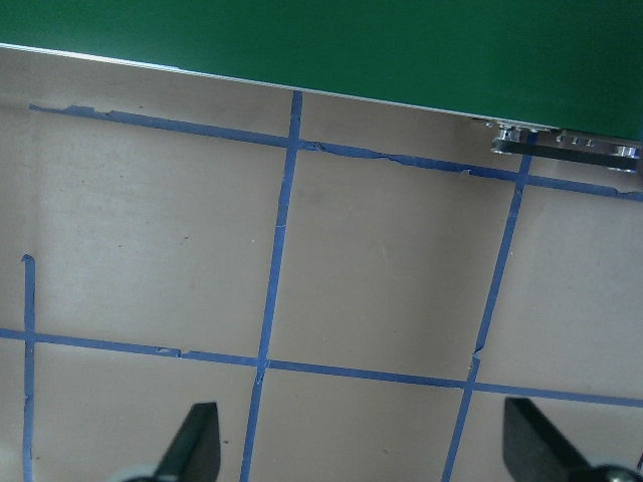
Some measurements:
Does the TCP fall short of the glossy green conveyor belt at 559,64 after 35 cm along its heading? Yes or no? No
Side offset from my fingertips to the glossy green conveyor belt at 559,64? Right 0.182 m
